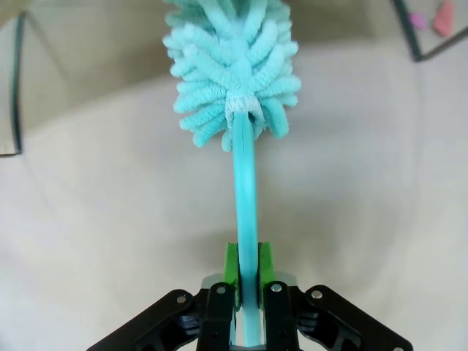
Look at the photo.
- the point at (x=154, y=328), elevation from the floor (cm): 12
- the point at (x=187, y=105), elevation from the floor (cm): 6
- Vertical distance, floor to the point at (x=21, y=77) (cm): 0
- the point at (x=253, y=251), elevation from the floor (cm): 8
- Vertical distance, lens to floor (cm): 19
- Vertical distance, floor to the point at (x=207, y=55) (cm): 7
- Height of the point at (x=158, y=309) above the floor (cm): 11
